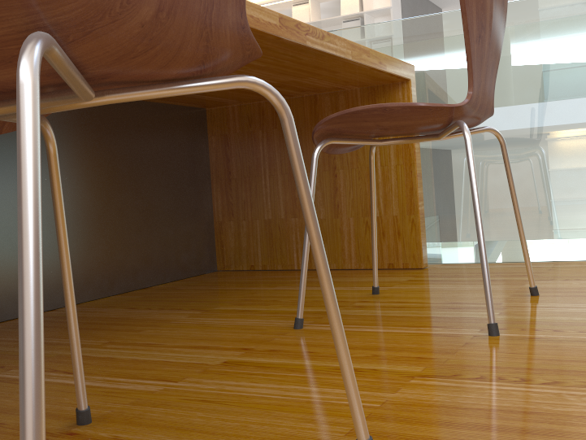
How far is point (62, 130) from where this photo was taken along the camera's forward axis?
1.86m

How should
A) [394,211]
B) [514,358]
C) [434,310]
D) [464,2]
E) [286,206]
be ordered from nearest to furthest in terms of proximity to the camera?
[514,358]
[464,2]
[434,310]
[394,211]
[286,206]

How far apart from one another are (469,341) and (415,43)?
1298 millimetres

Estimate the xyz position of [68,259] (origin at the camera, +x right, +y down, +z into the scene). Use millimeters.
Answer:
(-253, 45, 810)

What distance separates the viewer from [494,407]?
82 cm

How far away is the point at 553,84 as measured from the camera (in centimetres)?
207

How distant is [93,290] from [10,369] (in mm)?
771

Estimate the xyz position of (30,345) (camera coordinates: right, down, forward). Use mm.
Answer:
(-130, 62, 357)

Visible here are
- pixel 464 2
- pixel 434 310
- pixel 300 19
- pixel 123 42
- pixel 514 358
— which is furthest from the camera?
pixel 300 19

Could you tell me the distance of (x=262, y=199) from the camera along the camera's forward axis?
2.37 m

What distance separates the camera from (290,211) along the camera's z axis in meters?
2.33

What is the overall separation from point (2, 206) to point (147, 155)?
565 millimetres

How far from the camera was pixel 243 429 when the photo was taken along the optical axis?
80 centimetres

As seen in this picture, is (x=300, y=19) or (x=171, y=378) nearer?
(x=171, y=378)

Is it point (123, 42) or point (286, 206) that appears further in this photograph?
point (286, 206)

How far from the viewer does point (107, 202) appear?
200 cm

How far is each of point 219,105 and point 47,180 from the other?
2.46ft

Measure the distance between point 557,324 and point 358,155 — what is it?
106cm

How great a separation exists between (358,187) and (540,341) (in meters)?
1.14

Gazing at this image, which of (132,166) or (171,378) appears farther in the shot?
(132,166)

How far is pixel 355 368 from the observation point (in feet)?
3.40

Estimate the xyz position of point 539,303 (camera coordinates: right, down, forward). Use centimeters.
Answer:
(49, 17, 145)

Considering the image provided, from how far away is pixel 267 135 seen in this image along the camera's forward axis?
2345mm
